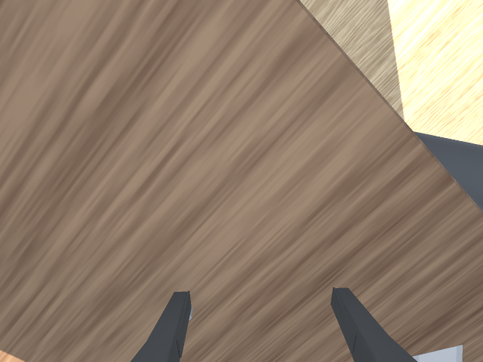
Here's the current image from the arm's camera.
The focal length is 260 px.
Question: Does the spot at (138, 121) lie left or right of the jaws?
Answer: Left.

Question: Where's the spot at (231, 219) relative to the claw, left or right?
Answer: Left.

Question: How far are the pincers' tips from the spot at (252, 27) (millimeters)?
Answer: Approx. 126 millimeters.

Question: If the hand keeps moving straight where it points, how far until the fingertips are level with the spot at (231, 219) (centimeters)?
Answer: Approx. 1.9 centimeters.

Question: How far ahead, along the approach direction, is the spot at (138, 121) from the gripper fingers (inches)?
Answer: Approx. 0.8 inches.

